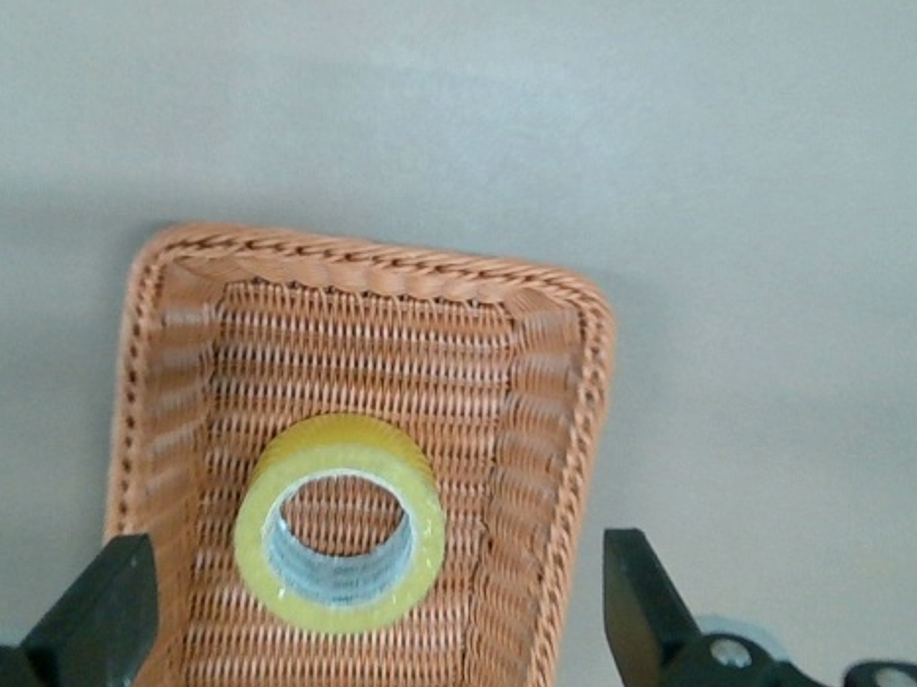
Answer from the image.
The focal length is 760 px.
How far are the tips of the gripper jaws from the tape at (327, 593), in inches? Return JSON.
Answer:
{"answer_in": 11.3}
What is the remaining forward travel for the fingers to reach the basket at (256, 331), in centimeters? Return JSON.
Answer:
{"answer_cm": 26.8}
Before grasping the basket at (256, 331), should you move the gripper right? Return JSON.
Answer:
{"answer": false}
